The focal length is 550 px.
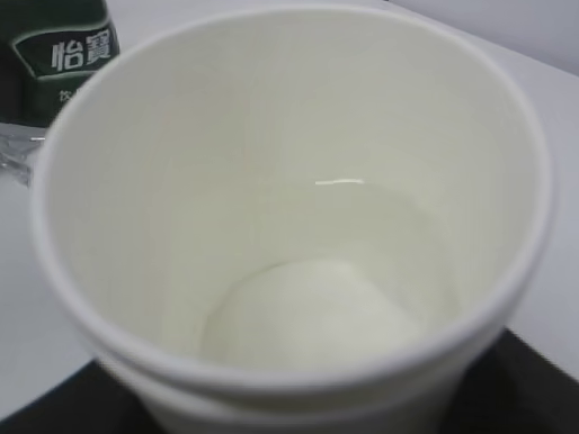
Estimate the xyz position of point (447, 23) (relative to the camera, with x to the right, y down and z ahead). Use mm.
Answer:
(129, -158, 443)

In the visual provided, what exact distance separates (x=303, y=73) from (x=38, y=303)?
132mm

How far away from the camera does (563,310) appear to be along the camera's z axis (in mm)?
195

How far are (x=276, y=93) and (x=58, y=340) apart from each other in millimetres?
115

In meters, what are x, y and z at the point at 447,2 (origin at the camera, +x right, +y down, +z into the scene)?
(0.127, -0.172, 0.436)

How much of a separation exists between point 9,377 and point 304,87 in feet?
0.409

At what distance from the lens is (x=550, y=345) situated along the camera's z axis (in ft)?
0.597

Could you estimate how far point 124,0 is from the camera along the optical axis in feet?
1.596

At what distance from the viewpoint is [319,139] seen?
0.123m

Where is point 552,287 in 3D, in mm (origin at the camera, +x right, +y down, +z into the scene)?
(99, 27, 205)

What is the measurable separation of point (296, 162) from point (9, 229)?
0.498 feet

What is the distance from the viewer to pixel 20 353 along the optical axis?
0.575 feet

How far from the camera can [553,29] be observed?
0.377 metres

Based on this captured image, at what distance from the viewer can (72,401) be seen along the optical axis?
7.8 cm

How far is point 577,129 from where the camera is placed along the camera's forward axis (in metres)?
0.315

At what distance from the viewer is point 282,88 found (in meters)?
0.114
